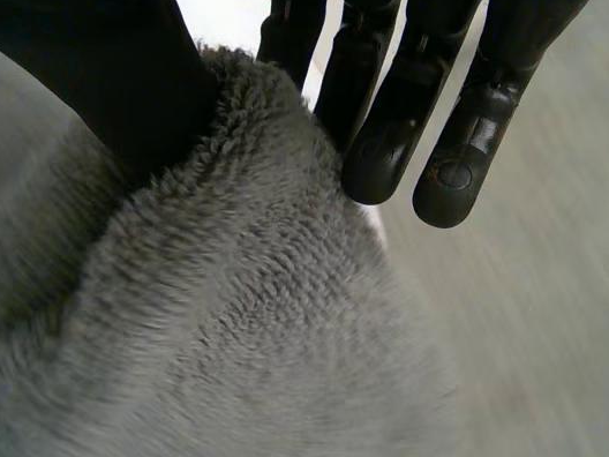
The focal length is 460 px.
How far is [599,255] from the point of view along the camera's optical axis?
586 millimetres

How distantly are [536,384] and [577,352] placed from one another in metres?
0.064

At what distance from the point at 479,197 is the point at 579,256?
16.1 centimetres

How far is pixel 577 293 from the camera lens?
23.03 inches

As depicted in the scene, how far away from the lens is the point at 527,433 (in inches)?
22.15

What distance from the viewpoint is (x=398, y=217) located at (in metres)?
0.757

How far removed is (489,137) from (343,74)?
44 millimetres

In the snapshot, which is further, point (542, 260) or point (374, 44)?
point (542, 260)

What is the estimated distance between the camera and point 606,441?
1.707 feet

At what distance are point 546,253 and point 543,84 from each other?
0.909 ft

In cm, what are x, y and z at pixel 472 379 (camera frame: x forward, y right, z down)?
(61.6, 22.6, 20.3)

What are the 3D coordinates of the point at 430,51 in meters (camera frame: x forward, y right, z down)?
(0.116, 0.033, -0.046)

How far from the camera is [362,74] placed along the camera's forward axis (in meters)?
0.127

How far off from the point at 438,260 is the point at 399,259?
0.064m

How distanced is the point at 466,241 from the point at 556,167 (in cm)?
16.5

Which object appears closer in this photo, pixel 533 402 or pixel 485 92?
pixel 485 92

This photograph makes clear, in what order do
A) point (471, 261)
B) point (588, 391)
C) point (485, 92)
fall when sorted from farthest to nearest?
point (471, 261) → point (588, 391) → point (485, 92)

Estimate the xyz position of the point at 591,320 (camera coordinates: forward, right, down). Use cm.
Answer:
(56.7, 35.8, 11.5)

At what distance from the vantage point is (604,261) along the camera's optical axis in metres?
0.580

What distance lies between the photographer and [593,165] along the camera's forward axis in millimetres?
625

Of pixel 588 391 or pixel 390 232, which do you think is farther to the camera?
pixel 390 232

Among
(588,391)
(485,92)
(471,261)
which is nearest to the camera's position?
(485,92)

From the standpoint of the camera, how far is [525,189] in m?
0.664
